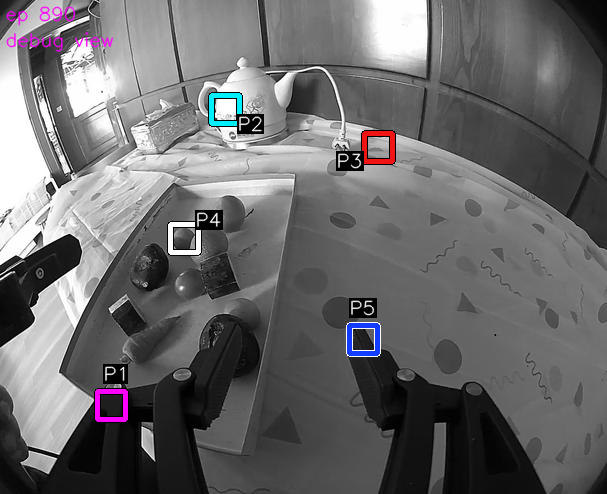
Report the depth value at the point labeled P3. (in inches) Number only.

17.3

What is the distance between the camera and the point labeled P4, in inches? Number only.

9.4

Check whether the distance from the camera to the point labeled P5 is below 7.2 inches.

Yes

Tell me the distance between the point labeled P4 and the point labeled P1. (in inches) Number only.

8.3

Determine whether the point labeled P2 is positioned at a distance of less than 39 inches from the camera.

Yes

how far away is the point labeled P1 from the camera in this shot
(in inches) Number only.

1.8

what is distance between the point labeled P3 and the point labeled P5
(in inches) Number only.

17.1

